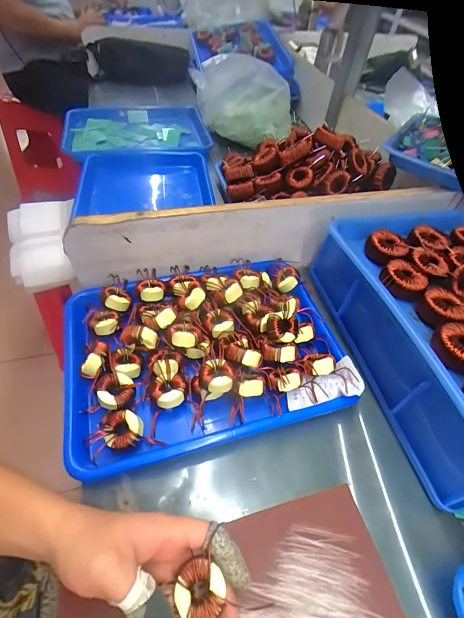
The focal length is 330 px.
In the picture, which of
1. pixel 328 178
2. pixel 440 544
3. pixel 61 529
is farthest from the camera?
pixel 328 178

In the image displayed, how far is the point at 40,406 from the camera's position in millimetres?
1192

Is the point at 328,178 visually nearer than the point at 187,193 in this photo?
Yes

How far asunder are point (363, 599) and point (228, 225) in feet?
1.373

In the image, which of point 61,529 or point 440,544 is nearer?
point 61,529

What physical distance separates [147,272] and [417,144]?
455mm

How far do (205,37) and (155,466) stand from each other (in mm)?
1054

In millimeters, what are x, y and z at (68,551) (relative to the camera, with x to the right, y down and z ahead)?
(-121, 179, 241)

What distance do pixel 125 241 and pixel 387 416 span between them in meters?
0.391

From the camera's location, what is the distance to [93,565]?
0.229m

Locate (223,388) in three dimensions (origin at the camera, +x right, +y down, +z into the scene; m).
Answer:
(-0.009, 0.088, 0.363)

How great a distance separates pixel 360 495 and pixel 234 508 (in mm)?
129

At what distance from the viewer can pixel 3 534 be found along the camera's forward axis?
26.0 centimetres

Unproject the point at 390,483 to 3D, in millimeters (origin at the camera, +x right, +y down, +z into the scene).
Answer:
(171, 189, 354)

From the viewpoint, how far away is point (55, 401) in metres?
1.199

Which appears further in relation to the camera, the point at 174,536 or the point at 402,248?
the point at 402,248

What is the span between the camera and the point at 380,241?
0.408 meters

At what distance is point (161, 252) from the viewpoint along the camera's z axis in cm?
45.2

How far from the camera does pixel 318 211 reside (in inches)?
18.16

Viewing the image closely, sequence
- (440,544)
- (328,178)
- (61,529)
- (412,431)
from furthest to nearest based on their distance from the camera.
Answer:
1. (328,178)
2. (412,431)
3. (440,544)
4. (61,529)

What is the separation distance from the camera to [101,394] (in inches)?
14.00

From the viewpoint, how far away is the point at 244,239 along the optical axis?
0.469m

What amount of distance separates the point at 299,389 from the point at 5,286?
1585 mm
